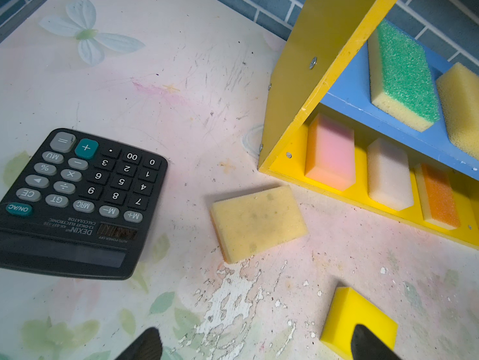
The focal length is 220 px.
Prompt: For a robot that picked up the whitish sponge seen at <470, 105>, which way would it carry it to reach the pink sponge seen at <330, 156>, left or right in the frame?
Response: left

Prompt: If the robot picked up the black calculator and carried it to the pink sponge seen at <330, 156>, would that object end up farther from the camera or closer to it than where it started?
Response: farther

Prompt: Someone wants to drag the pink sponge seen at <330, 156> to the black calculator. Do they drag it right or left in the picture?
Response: left

